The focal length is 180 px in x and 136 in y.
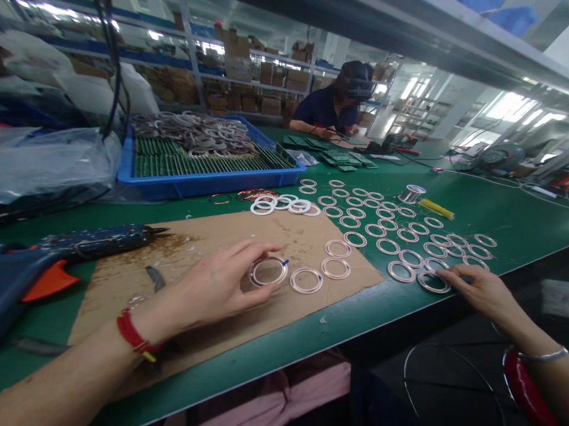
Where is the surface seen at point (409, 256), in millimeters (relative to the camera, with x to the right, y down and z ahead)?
(256, 117, 342)

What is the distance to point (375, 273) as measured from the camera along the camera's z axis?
305 millimetres

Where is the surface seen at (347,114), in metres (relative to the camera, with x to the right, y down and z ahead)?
(0.414, -0.861, 1.148)

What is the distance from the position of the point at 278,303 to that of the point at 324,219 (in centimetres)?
23.5

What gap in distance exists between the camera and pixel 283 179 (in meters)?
0.505

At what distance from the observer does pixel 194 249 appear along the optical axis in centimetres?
33.0

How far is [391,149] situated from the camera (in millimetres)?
963

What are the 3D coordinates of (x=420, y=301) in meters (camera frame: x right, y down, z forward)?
(0.221, 0.191, 0.269)

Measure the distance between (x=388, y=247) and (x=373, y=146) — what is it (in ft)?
2.670

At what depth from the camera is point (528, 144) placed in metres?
1.052

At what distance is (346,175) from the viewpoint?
0.639 metres

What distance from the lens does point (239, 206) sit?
44.2 centimetres

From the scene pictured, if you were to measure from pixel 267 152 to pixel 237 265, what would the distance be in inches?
18.04

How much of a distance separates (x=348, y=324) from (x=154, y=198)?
46.2cm

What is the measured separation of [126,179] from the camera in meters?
0.380

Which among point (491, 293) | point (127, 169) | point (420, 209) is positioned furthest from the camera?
point (420, 209)

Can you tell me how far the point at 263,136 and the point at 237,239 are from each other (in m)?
0.527

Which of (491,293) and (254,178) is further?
(254,178)

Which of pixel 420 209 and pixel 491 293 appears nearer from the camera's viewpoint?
pixel 491 293

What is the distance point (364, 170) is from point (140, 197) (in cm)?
69.2

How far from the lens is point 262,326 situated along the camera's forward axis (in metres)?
0.235

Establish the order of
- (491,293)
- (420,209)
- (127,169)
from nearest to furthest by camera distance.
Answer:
(491,293), (127,169), (420,209)
